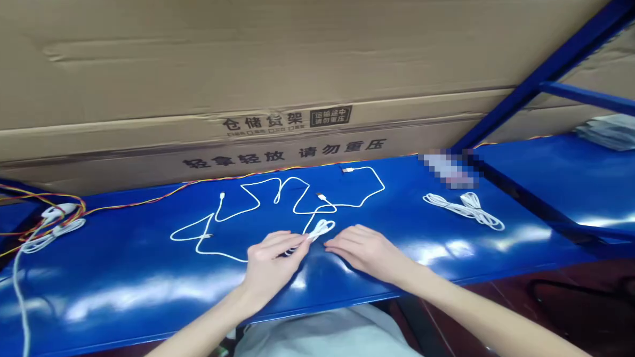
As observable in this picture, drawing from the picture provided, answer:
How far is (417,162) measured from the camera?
0.53 metres

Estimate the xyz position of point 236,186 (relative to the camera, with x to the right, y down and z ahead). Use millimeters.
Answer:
(-216, 29, 432)

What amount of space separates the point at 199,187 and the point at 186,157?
0.12 meters

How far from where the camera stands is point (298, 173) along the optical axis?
18.58 inches

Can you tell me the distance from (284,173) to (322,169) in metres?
0.11

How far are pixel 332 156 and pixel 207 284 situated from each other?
1.472 feet

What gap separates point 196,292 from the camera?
0.875 feet

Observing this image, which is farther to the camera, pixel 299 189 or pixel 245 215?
pixel 299 189

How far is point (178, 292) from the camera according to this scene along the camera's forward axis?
0.877 ft

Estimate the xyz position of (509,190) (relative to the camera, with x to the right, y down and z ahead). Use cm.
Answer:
(46.3, 3.9, 44.5)

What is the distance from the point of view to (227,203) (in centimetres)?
39.3

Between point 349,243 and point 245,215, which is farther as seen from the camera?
point 245,215

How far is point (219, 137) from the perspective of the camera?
1.050 feet

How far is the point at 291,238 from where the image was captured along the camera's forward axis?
0.923ft

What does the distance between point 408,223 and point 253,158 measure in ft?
1.39

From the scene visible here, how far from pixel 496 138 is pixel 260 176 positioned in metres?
0.73

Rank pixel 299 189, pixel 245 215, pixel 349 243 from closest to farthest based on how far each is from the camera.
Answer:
pixel 349 243, pixel 245 215, pixel 299 189

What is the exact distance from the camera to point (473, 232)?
0.42 meters

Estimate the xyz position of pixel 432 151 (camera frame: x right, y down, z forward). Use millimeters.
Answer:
(348, -108, 547)

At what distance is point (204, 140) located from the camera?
320 millimetres

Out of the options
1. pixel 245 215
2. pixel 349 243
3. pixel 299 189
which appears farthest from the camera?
pixel 299 189

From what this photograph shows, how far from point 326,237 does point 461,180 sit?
0.39 meters
